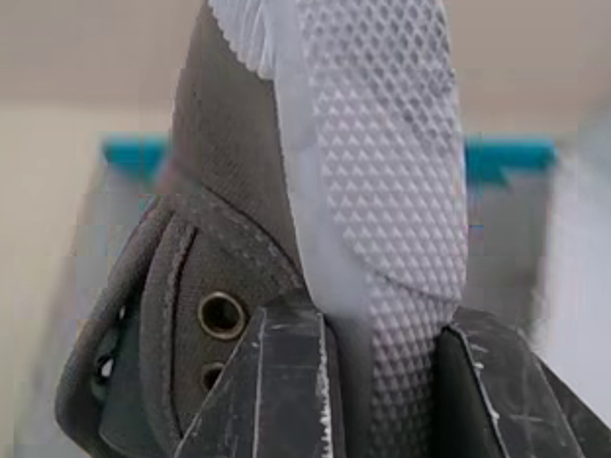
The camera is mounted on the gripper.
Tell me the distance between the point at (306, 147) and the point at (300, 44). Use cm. 1.1cm.
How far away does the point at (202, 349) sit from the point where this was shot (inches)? 5.1in.
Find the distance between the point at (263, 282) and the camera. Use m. 0.113m.
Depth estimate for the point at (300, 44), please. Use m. 0.085m.
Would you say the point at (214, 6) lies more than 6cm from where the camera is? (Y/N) Y.
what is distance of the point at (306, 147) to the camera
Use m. 0.084m.
